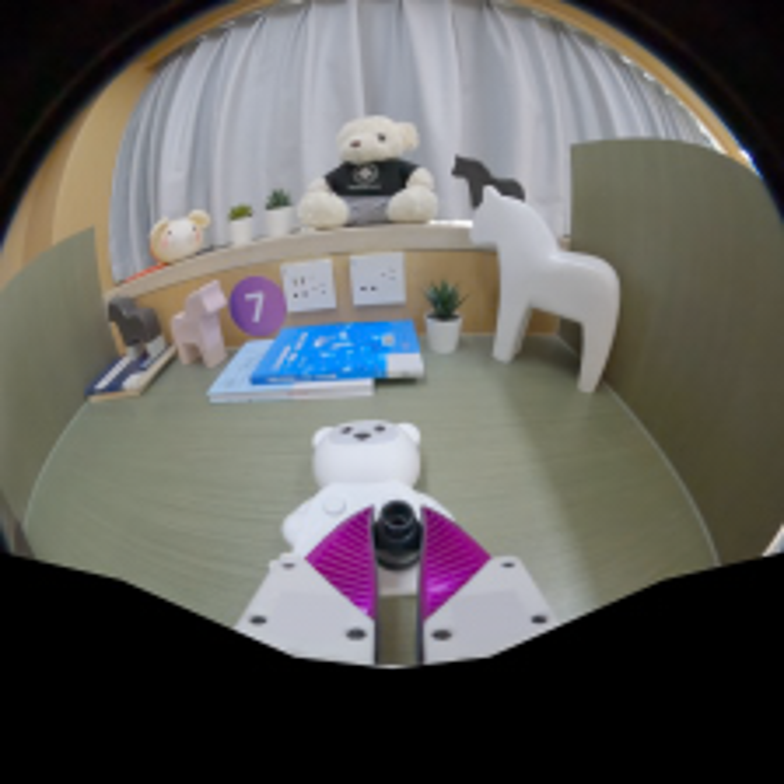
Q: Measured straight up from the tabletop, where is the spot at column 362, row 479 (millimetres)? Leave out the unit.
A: 50
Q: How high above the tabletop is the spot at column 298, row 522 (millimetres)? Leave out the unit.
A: 42
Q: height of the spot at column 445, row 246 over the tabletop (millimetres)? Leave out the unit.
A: 160
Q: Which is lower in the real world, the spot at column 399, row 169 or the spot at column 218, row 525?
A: spot at column 218, row 525
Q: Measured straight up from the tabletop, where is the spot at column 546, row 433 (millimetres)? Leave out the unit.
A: 0
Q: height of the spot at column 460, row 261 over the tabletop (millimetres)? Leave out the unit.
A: 134
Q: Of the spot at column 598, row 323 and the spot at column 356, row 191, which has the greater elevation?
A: spot at column 356, row 191
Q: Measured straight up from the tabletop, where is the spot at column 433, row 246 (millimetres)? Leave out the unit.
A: 160
